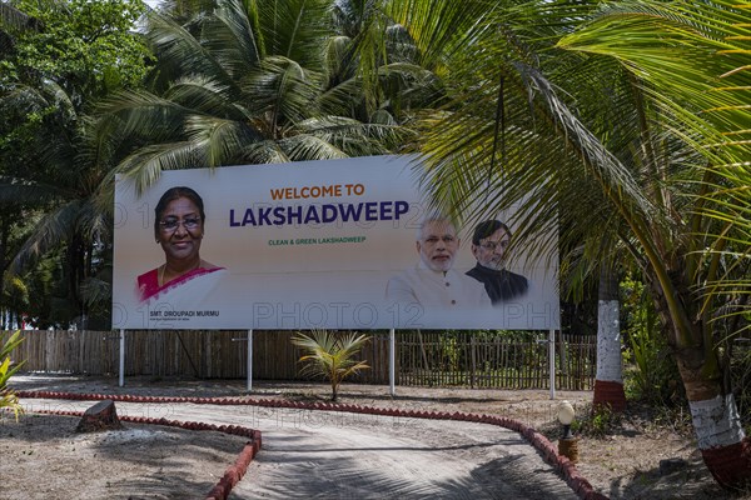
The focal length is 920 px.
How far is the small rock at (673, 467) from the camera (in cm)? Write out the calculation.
Edge pixels: (658, 468), (688, 462)
Physical size ≈ 30.1 cm
Apparent size = sqrt((688 - 658)^2 + (468 - 462)^2) = 31 px
Distance = focal length * physical size / apparent size = 920 * 30.1 / 31 = 893.3 cm
